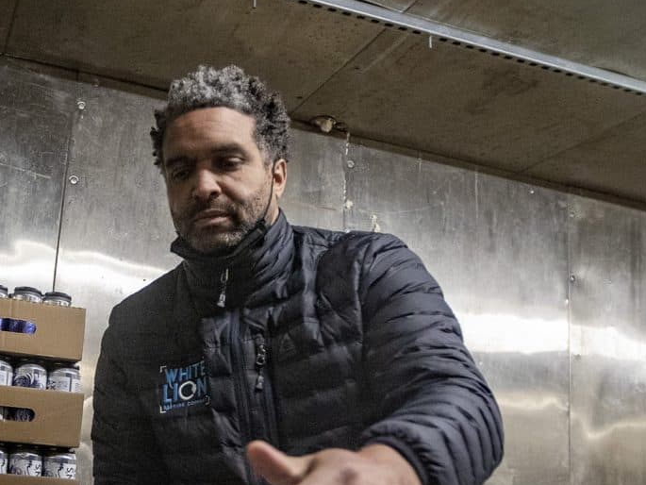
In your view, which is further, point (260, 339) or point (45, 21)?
point (45, 21)

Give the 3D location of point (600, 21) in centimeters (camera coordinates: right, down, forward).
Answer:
(112, -92, 381)

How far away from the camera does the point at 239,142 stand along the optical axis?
1834 millimetres

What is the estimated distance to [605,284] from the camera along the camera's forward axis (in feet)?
17.6

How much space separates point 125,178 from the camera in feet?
12.6

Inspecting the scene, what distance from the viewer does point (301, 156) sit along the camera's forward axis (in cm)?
446

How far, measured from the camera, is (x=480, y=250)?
16.3 feet

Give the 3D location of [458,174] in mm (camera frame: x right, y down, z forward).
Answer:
(752, -382, 5046)

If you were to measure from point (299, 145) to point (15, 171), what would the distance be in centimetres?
166

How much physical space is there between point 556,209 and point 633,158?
0.50 metres

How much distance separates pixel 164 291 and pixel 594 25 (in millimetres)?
2665

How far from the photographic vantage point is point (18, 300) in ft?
8.63

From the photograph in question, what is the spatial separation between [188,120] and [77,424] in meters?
1.34

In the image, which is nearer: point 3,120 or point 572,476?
point 3,120

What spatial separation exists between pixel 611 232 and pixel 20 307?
412 cm

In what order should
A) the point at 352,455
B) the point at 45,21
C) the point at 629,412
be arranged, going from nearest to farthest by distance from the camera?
the point at 352,455 < the point at 45,21 < the point at 629,412

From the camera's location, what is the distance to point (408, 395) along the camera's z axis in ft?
4.79

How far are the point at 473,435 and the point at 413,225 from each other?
3514 mm

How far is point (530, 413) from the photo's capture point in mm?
4778

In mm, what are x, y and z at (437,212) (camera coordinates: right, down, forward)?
(612, -144, 4872)

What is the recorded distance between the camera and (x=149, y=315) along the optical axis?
6.16 feet

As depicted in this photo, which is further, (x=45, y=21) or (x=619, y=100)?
(x=619, y=100)

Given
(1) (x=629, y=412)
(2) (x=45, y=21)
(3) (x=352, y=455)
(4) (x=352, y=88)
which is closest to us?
(3) (x=352, y=455)
